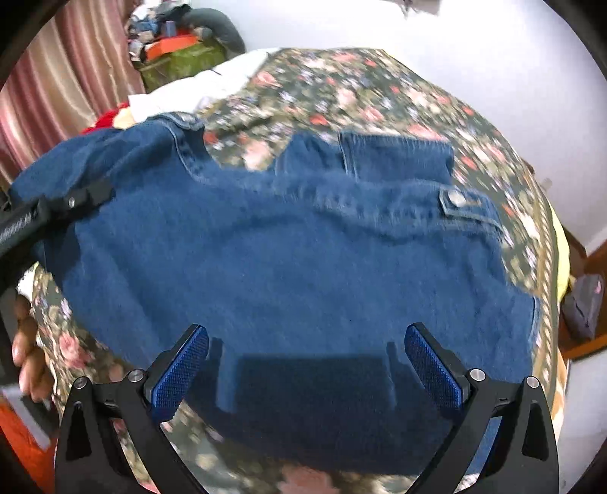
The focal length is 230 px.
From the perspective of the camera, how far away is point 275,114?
1.101ft

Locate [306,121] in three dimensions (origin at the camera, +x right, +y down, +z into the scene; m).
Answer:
(0.001, -0.227, 0.349)

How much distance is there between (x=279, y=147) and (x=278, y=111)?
0.114m

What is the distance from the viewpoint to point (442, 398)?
0.061 metres

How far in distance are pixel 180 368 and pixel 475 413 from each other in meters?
0.102

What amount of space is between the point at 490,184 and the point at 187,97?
62.7 centimetres

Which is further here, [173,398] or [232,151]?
[232,151]

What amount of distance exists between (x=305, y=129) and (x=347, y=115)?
0.419ft

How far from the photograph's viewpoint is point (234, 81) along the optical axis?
0.448m

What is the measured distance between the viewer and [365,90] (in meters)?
0.392

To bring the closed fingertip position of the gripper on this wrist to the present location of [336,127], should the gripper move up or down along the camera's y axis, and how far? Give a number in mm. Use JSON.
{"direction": "up", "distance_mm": 260}

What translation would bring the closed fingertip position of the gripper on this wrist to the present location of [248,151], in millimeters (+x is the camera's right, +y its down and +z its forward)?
(-84, -186, 176)

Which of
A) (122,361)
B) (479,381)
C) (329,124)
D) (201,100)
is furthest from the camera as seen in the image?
(201,100)

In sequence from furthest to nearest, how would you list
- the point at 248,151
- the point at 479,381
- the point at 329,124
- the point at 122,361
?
the point at 329,124 → the point at 248,151 → the point at 122,361 → the point at 479,381

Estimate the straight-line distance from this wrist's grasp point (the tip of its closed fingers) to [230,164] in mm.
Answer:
268

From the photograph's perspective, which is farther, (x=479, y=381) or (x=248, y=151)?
(x=248, y=151)

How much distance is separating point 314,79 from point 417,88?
24.9 cm

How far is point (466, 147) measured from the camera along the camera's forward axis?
28.4 centimetres

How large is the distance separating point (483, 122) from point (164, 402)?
0.652 m

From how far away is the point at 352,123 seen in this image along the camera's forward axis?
0.379 m

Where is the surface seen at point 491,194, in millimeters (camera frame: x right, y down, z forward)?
(251, -83, 233)

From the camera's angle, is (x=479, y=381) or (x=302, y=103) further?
(x=302, y=103)

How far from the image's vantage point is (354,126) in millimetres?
368

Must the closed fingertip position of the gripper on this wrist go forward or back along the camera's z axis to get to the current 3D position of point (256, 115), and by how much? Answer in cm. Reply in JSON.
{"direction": "forward", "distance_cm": 19.8}

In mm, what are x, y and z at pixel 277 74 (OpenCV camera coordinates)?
(-65, -410, 407)

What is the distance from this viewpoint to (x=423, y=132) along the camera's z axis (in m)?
0.288

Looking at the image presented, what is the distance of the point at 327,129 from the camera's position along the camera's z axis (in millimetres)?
347
